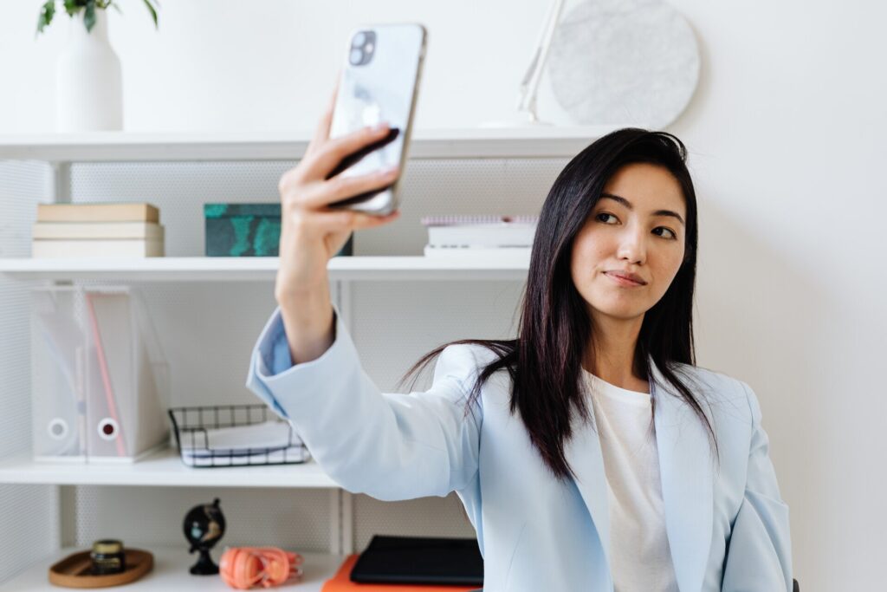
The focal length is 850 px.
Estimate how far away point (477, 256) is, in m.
1.676
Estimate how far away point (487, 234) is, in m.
1.692
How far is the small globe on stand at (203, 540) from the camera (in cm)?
188.5
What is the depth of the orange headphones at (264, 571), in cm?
181.6
